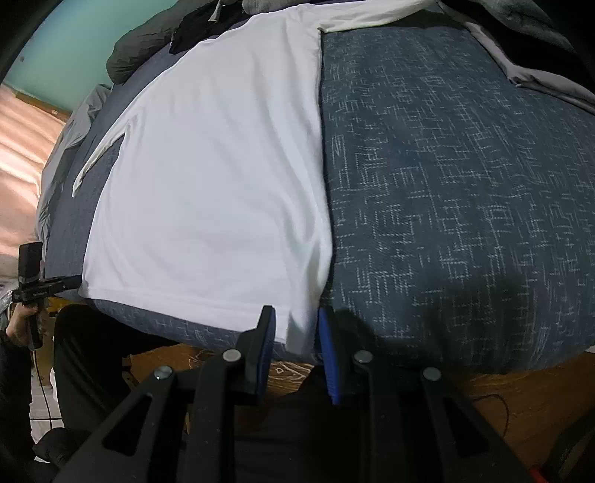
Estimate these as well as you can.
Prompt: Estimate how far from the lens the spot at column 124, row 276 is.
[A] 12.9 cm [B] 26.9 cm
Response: B

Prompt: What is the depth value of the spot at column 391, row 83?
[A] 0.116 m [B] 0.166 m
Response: B

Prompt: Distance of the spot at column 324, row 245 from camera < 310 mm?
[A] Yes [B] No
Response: A

